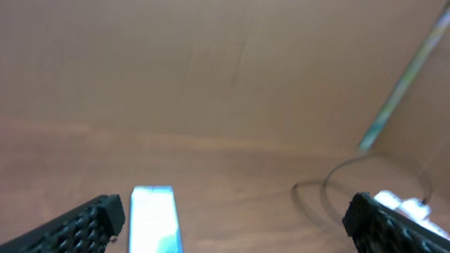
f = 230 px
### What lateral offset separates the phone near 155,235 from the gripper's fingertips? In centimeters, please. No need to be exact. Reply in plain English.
Close to 11 centimetres left.

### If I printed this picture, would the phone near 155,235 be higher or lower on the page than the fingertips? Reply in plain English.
The phone near 155,235 is lower in the picture.

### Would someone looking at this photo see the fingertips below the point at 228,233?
No.

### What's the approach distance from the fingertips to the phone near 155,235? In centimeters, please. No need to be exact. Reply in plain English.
Estimated 18 centimetres.

